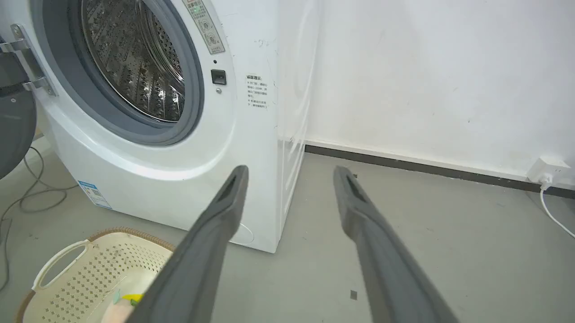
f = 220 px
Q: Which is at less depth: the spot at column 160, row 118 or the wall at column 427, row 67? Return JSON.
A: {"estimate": "spot at column 160, row 118"}
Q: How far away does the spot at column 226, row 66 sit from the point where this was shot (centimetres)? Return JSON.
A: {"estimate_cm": 32.8}
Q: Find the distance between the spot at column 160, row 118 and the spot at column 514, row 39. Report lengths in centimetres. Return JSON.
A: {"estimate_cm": 100.7}
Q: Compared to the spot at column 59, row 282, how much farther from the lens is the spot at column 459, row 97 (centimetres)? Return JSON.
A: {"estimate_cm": 29.6}
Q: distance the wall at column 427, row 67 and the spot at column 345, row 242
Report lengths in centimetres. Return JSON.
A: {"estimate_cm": 61.1}
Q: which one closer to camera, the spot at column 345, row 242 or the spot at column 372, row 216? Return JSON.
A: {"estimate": "spot at column 372, row 216"}
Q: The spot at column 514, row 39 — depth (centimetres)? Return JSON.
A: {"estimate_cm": 59.8}
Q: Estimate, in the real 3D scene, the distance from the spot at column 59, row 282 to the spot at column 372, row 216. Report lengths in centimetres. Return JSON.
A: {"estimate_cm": 64.3}
